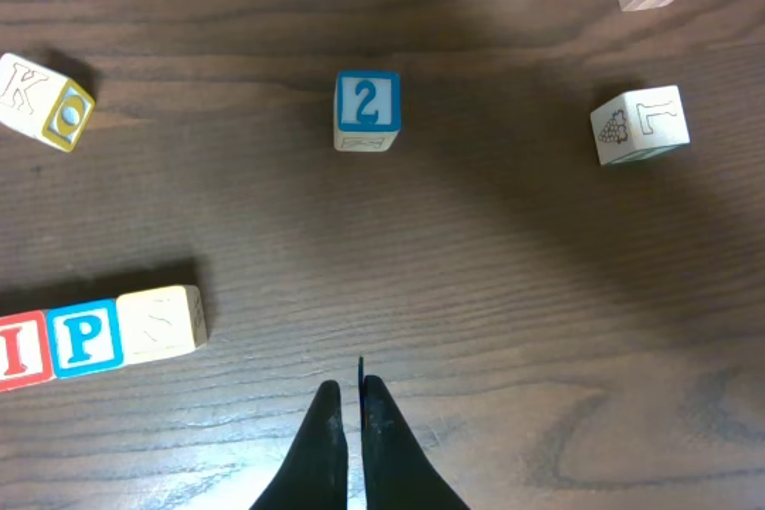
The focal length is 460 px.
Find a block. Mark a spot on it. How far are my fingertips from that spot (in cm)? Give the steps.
Where the fingertips would meet: at (340, 422), depth: about 9.5 cm
Block: at (31, 98), depth: about 20.3 cm
Ahead = object depth - fingertip depth = 20.3 - 9.5 = 10.8 cm
Right of the fingertips: about -13.7 cm
Down from the fingertips: about -10.4 cm
Total distance = sqrt(ahead^2 + right^2 + down^2) = sqrt(10.8^2 + (-13.7)^2 + (-10.4)^2) = 20.3 cm
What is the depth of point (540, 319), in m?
0.24
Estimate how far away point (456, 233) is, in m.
0.24
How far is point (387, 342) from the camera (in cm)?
23.6
